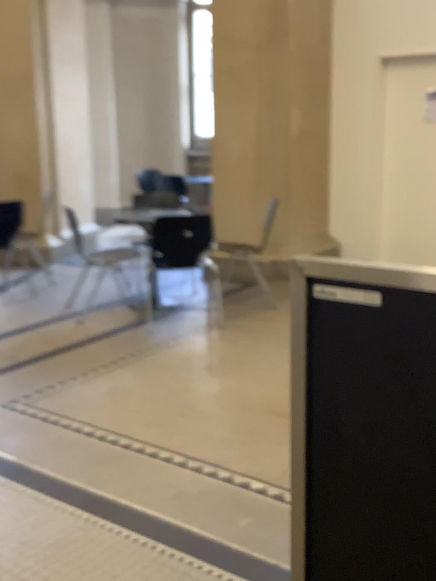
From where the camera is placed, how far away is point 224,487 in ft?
9.32

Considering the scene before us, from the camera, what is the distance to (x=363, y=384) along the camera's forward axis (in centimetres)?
119

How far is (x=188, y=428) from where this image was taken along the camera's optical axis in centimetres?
341

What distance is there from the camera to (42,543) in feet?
8.20

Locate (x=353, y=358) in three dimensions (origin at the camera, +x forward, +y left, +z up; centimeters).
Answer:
(119, -22, -11)

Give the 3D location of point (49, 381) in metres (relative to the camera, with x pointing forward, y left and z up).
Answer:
(4.04, 0.94, -0.51)

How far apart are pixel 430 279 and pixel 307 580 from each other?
2.05 feet

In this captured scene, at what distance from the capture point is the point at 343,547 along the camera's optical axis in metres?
1.28

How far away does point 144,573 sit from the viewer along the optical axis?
233 centimetres

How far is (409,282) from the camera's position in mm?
1105

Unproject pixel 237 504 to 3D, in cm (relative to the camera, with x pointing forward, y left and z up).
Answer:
(271, -7, -79)

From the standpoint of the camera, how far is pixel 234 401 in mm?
3707

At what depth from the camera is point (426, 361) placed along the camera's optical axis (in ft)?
3.67

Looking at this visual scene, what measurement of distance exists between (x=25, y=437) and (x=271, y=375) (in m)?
1.40
